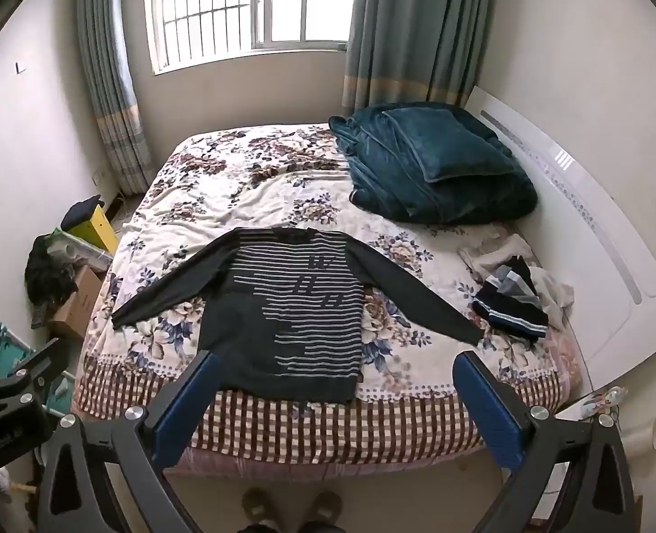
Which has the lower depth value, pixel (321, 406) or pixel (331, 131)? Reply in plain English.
Of pixel (321, 406) and pixel (331, 131), the shallower in depth is pixel (321, 406).
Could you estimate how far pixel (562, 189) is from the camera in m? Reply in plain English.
Seen from the camera, pixel (562, 189) lies at a depth of 0.841m.
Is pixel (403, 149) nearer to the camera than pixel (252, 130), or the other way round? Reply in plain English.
Measured from the camera, the closer of pixel (252, 130) and pixel (403, 149) is pixel (403, 149).
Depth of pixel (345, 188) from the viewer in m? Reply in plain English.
In camera coordinates, pixel (345, 188) has a depth of 1.161m.
